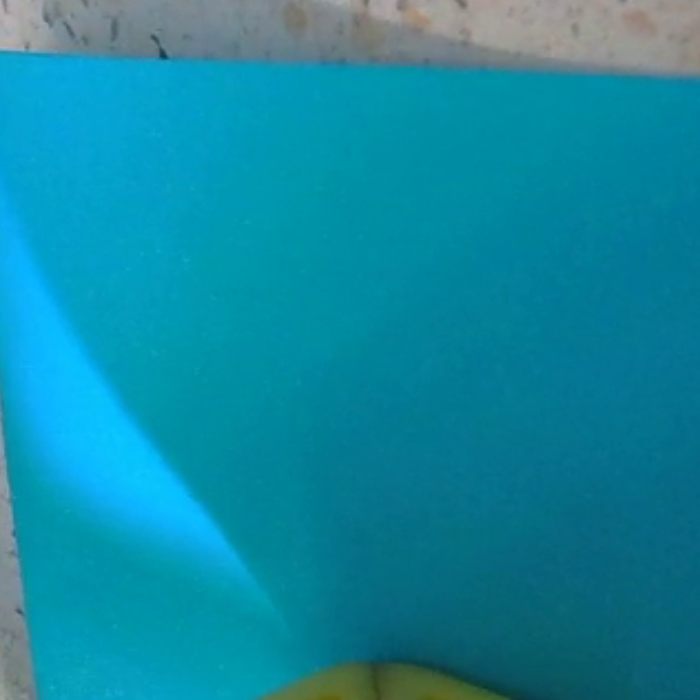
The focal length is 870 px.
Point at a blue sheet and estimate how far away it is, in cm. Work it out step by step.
Location: (428, 366)
Edges: (424, 69), (424, 663)
Apparent size = 663 - 69 = 594 px
Physical size ≈ 5.7 cm
Distance = focal length × physical size / apparent size = 870 × 5.7 / 594 = 8.3 cm
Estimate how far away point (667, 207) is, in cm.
6.1
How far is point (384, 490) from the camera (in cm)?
8.5
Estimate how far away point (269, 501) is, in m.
0.10
